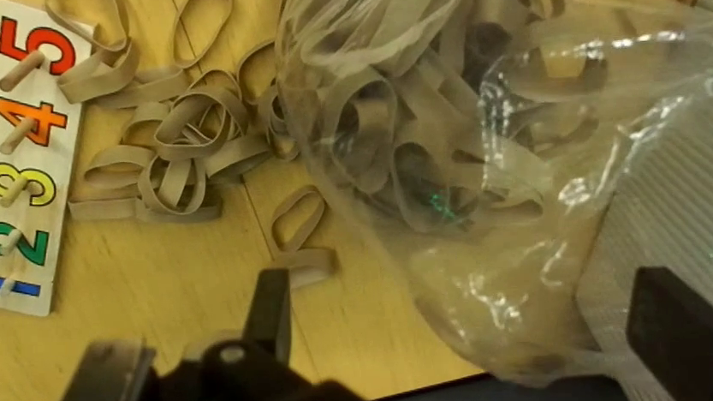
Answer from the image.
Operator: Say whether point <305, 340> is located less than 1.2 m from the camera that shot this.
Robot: Yes.
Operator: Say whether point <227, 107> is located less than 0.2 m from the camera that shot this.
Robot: No.
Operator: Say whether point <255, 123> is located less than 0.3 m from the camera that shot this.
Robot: No.
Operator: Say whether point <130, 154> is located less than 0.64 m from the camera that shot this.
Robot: Yes.
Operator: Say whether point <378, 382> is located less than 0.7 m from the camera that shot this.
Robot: Yes.
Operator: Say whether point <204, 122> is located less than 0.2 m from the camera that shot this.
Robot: No.
